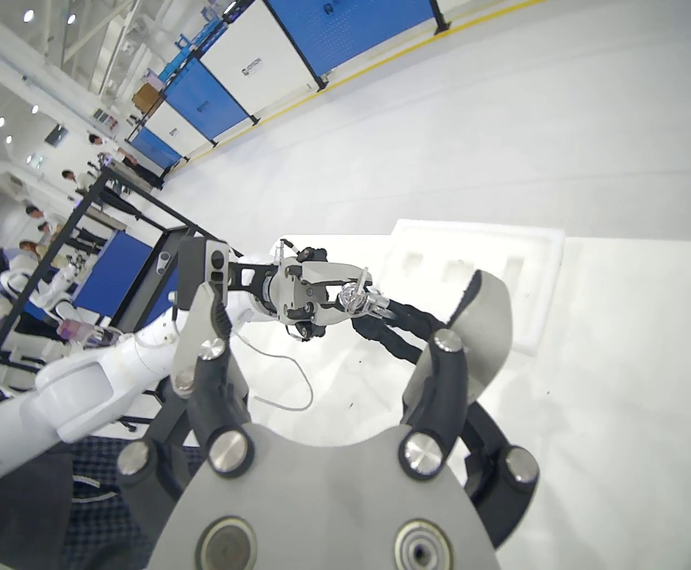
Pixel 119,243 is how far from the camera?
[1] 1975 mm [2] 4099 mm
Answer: 1
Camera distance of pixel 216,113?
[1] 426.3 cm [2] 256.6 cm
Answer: 1
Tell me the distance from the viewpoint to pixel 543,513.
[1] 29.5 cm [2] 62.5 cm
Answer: 1
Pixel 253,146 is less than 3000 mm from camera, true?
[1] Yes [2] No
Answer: 2
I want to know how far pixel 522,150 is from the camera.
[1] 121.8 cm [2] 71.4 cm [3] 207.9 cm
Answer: 1
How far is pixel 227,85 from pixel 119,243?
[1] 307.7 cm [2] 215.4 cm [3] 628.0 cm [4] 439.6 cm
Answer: 1
